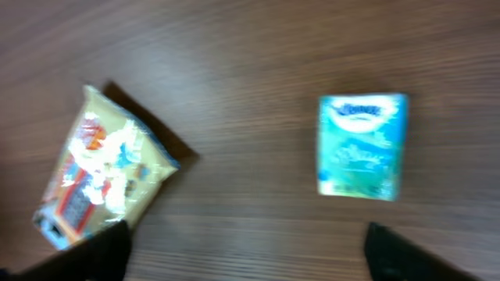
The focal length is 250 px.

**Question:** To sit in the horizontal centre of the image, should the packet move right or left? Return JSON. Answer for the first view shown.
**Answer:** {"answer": "right"}

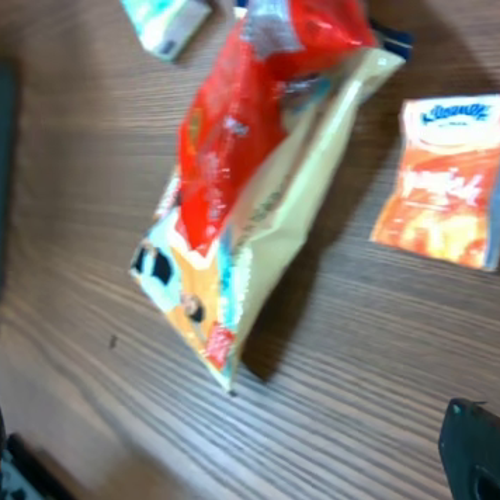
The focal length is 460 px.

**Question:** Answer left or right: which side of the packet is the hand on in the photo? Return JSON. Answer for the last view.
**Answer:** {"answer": "left"}

